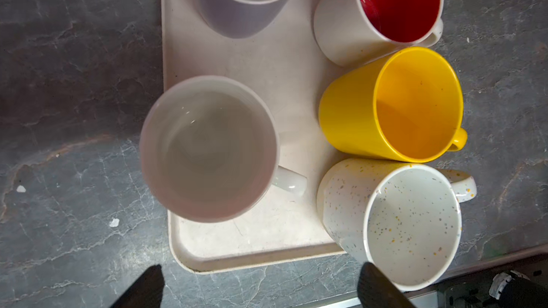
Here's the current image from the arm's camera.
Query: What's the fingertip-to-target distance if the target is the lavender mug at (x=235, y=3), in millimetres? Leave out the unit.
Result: 154
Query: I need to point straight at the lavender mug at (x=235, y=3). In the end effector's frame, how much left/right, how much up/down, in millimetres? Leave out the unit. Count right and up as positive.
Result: [-17, 86]
